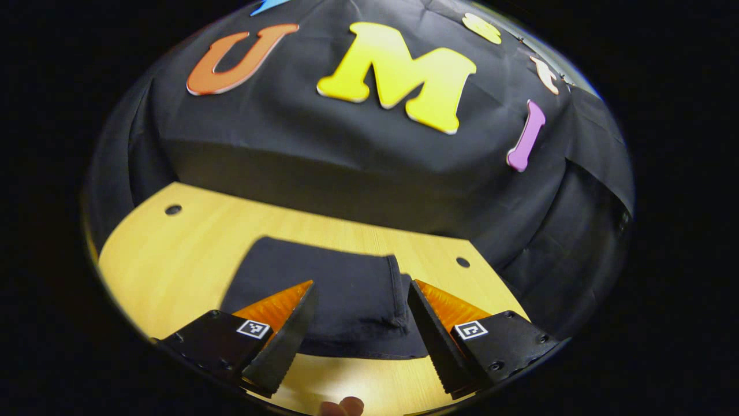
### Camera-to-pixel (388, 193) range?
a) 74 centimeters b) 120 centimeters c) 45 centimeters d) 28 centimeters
c)

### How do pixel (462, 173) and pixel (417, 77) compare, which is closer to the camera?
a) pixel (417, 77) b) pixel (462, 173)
a)

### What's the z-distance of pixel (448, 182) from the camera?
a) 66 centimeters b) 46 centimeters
b)

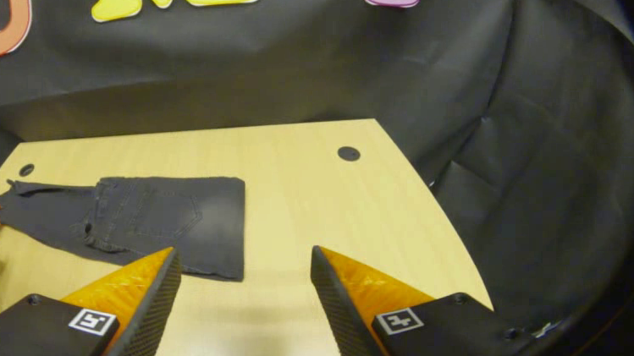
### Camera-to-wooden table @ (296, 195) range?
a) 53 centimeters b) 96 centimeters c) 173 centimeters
a)

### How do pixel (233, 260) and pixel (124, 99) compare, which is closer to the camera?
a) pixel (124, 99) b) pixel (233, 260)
b)

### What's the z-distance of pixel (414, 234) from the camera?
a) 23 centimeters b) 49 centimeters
b)

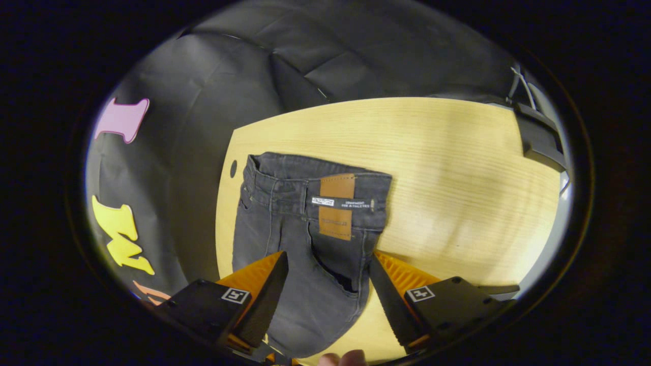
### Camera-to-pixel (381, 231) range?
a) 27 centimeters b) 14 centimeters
b)

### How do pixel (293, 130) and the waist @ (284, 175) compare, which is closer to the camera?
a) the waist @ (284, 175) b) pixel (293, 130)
a)

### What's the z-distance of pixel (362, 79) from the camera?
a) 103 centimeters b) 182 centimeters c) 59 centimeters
c)

